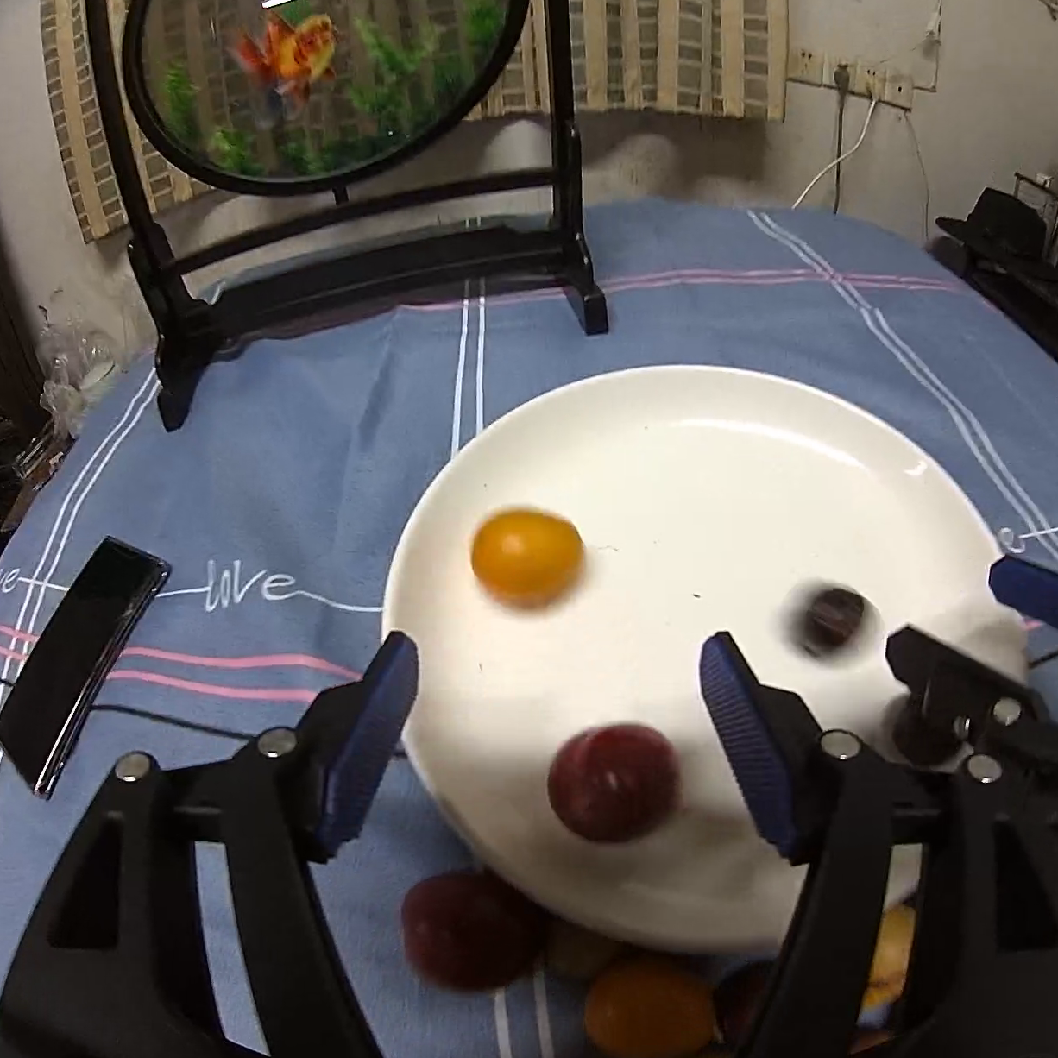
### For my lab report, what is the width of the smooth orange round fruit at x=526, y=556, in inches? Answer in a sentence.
The width across the smooth orange round fruit at x=526, y=556 works out to 1.7 in.

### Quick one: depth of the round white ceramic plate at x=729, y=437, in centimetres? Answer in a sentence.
The round white ceramic plate at x=729, y=437 is at a depth of 25.5 cm.

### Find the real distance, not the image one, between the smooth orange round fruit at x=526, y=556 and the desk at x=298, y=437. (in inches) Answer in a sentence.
The smooth orange round fruit at x=526, y=556 and the desk at x=298, y=437 are 7.4 in apart.

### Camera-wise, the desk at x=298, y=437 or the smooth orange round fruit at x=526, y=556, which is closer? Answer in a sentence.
Measured from the camera, the closer of the desk at x=298, y=437 and the smooth orange round fruit at x=526, y=556 is the smooth orange round fruit.

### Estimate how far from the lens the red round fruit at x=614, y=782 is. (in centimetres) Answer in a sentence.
The depth of the red round fruit at x=614, y=782 is 12.6 cm.

